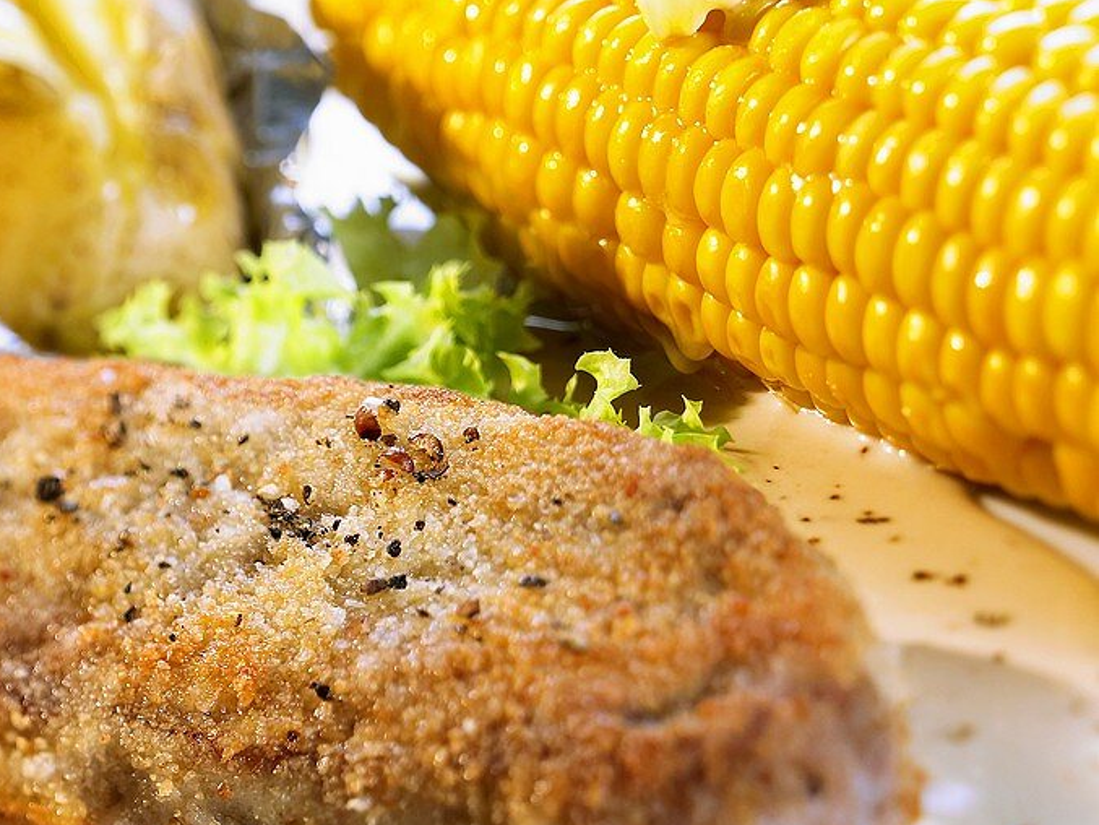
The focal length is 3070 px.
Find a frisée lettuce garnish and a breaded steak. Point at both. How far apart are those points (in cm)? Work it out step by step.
Frisée lettuce garnish: pixel (382, 325), depth ≈ 30.4 cm
Breaded steak: pixel (271, 642), depth ≈ 27.4 cm
Offset in the image plane ≈ 3.0 cm
Depth offset = 30.4 - 27.4 = 3.0 cm
Straight-line distance = √(offset in the image plane² + depth offset²) = √(3.0² + 3.0²) = 4.2 cm
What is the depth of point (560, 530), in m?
0.269
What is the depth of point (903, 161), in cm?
24.8
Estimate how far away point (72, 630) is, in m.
0.286
